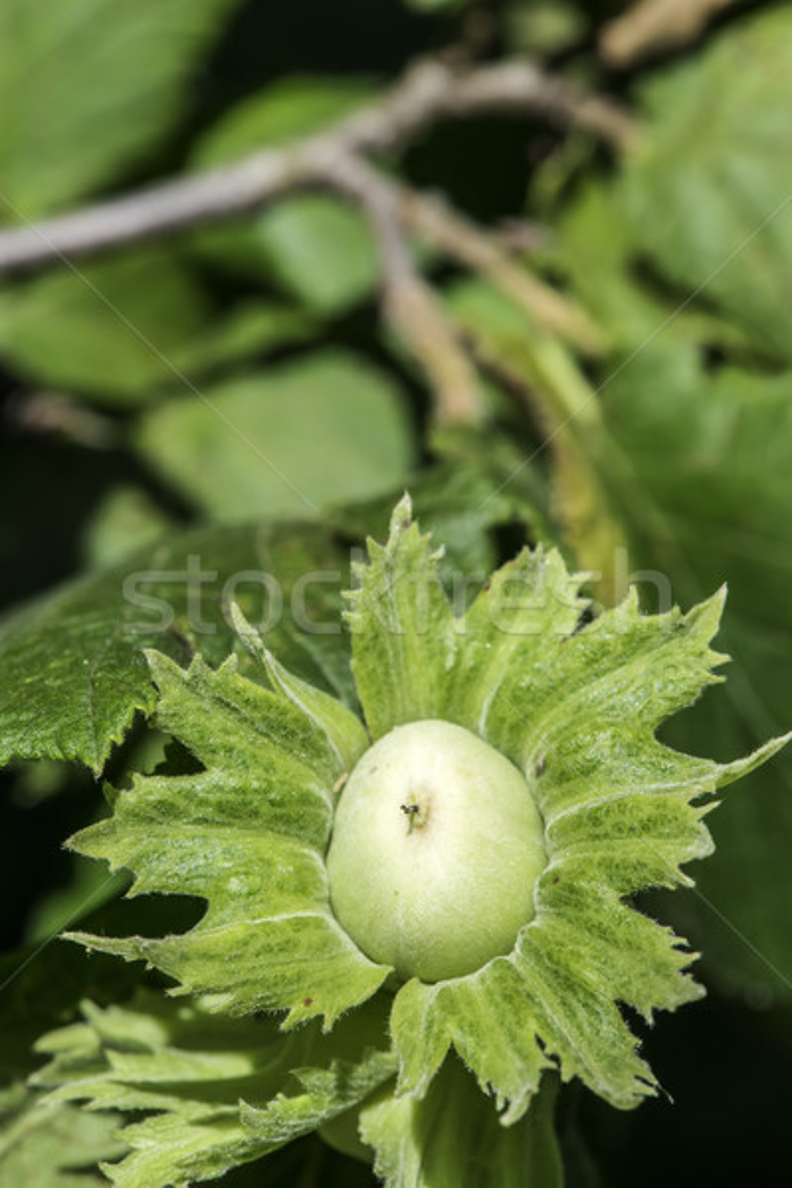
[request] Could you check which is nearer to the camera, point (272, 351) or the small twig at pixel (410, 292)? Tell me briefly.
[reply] The small twig at pixel (410, 292) is nearer the lens.
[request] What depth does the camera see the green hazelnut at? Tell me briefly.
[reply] Around 0.135 m.
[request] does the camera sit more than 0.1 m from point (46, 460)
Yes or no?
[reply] yes
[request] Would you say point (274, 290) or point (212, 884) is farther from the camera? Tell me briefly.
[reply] point (274, 290)
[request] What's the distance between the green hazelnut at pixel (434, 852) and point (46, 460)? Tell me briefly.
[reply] Roughly 0.132 m in a straight line.
